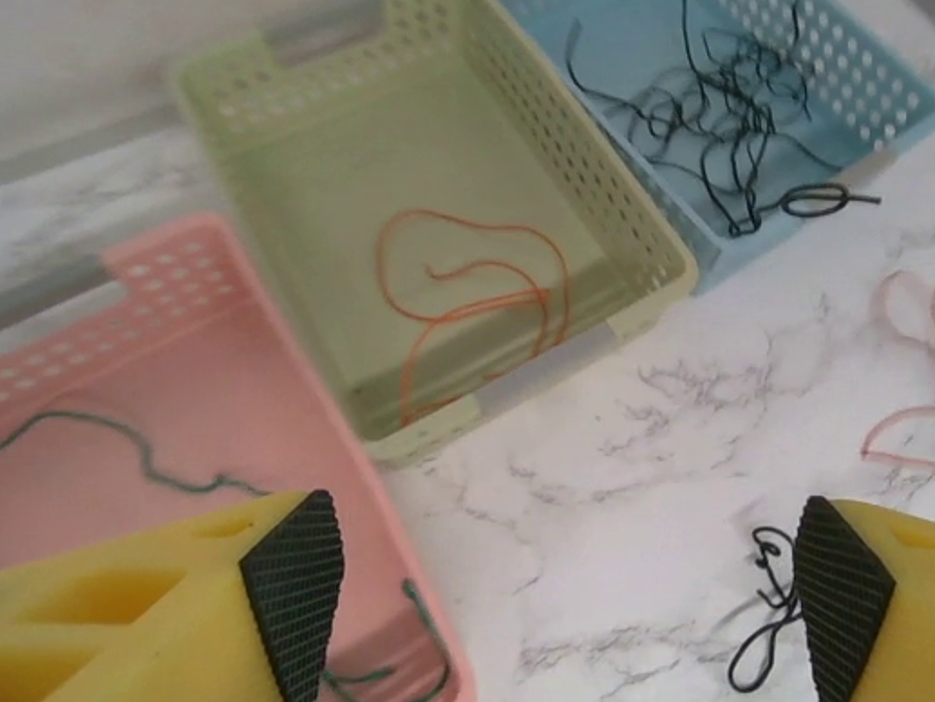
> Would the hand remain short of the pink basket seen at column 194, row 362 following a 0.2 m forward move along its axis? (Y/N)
Y.
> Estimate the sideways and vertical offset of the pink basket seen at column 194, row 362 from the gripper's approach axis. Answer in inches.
9.2 in left, 6.4 in down.
